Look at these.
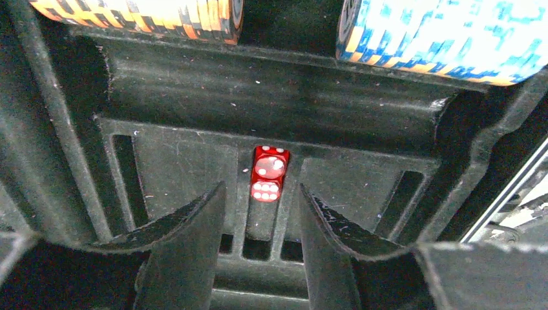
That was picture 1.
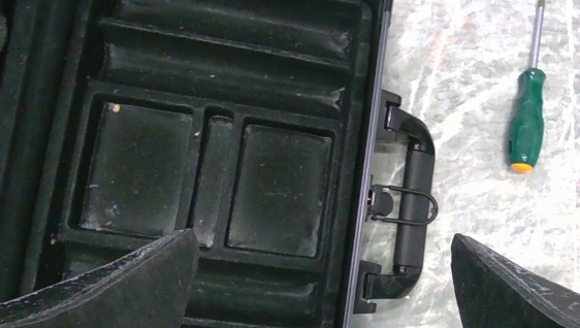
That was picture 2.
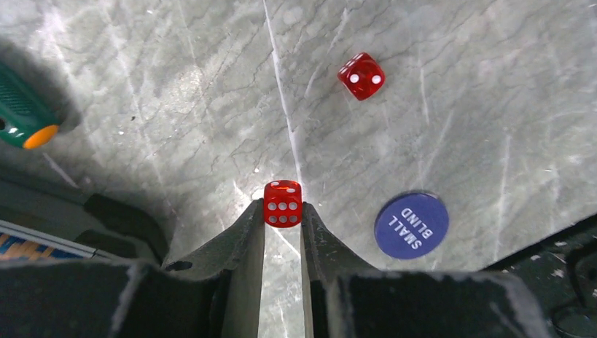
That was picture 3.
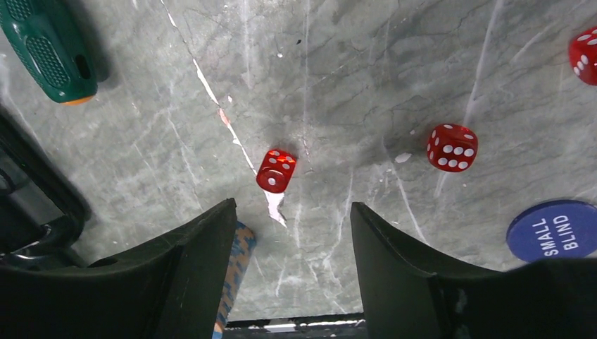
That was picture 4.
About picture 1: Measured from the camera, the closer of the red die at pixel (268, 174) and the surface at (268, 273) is the red die at pixel (268, 174).
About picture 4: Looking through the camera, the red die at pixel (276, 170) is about 161 mm away.
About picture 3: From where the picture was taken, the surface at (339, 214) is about 196 mm away.
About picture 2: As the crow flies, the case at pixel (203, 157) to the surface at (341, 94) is 112 mm.
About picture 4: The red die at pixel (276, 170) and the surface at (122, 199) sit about 132 mm from each other.
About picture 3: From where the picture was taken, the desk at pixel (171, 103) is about 165 mm away.
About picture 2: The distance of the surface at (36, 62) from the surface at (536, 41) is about 381 mm.
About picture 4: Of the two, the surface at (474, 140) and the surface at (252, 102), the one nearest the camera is the surface at (474, 140).
